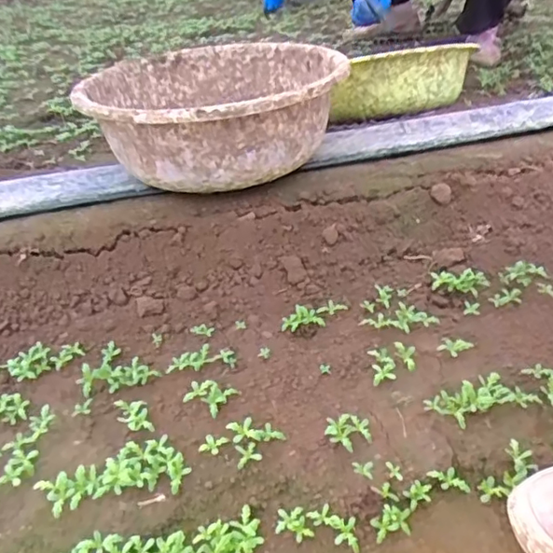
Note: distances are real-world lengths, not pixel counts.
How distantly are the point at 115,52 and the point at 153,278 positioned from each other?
153.2 centimetres

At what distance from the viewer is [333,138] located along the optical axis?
91.1 cm

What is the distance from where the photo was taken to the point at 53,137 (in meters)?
1.300

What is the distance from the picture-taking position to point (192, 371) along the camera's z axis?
1.977 ft

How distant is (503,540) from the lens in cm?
45.4

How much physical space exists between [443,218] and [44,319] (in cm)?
54.2

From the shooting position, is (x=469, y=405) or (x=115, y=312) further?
(x=115, y=312)

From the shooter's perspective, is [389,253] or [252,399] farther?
[389,253]

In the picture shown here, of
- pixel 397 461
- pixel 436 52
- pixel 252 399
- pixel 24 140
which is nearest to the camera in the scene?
pixel 397 461

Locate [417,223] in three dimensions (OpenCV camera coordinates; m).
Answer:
(0.195, -0.074, 0.763)

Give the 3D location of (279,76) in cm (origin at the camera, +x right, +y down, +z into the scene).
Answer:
(0.5, -35.5, 97.5)

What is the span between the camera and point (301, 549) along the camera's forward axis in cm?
46.6

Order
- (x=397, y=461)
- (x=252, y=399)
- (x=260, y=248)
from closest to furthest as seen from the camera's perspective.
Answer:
(x=397, y=461), (x=252, y=399), (x=260, y=248)

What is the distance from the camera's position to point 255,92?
3.271 ft

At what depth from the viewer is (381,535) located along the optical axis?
447 mm

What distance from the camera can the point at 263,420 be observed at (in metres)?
0.556

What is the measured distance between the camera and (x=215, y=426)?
0.551m

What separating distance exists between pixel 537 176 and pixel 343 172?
28.0 cm

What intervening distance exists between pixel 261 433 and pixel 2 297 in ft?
1.290

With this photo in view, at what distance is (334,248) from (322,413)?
253 millimetres

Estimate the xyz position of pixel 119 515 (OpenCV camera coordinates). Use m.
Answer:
(-0.137, 0.208, 0.484)

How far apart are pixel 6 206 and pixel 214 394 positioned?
0.455 m

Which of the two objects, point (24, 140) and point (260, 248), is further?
point (24, 140)
